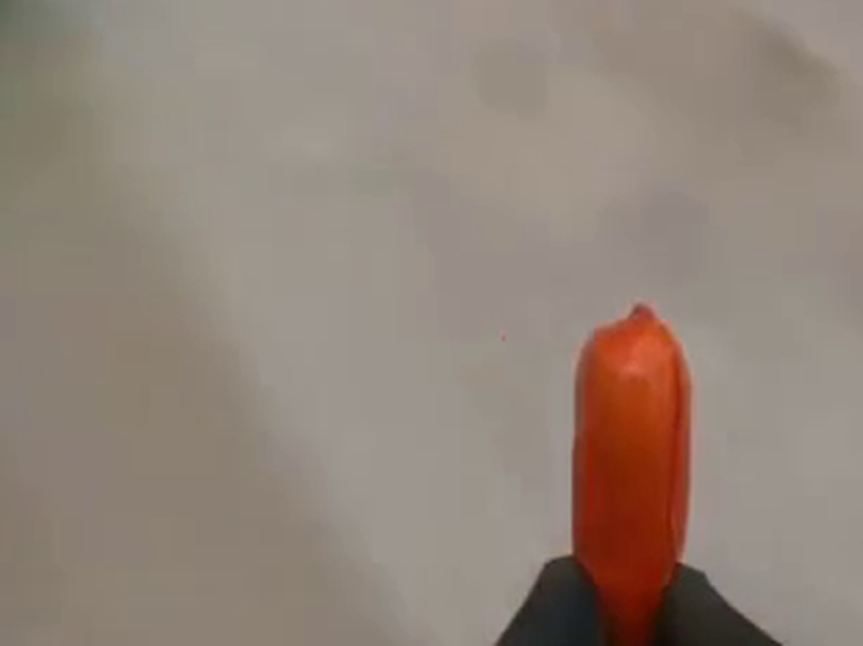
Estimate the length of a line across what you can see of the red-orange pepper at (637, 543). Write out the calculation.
Actual size: about 1.2 cm
Edges: (573, 543), (684, 543)
Size in the image = 684 - 573 = 111 px
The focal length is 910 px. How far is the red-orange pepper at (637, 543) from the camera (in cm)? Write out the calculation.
Distance from the camera = focal length * actual size / size in the image = 910 * 1.2 / 111 = 9.8 cm
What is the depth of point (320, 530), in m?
0.24
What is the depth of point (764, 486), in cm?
22.4
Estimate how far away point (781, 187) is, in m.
0.25
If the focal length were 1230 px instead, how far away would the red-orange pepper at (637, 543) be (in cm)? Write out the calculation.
Distance from the camera = focal length * actual size / size in the image = 1230 * 1.2 / 111 = 13.3 cm
